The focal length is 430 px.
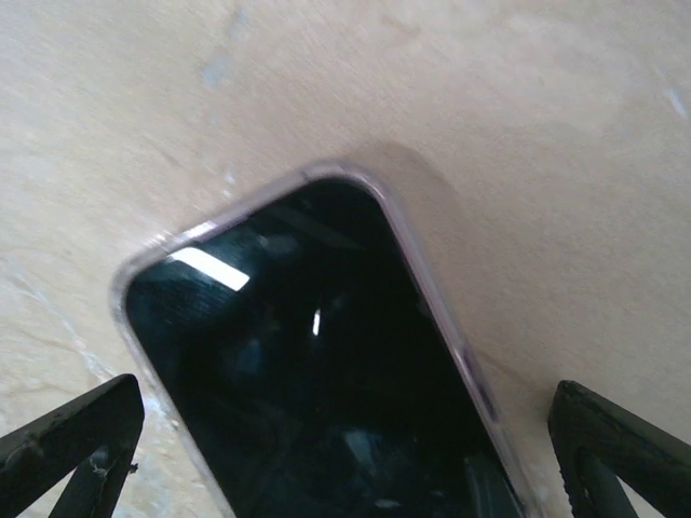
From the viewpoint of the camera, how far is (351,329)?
0.10 m

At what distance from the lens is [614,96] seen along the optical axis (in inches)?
3.22

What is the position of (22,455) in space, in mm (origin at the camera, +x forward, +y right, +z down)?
(61, -47, 29)

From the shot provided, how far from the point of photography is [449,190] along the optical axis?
0.09m

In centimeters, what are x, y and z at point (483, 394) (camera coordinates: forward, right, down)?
(9.8, 3.3, 3.2)

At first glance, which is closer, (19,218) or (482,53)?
(482,53)

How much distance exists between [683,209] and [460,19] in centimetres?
5.8

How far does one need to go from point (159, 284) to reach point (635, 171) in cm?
10.9

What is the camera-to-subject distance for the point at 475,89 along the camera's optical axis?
0.09 metres

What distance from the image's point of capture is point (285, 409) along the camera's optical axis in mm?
105

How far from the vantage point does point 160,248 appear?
11.1cm

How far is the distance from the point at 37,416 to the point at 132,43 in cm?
11.5

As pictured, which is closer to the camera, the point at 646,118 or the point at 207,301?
the point at 646,118

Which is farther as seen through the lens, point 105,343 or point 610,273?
point 105,343

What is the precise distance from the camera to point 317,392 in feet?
0.34

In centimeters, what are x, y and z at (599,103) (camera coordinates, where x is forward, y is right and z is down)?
(8.3, 5.0, -3.0)

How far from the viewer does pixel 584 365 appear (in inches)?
3.65

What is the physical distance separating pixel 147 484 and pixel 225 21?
13.0 centimetres

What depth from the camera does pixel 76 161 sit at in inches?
4.38

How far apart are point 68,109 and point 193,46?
0.04 meters

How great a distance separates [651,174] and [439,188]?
0.134ft
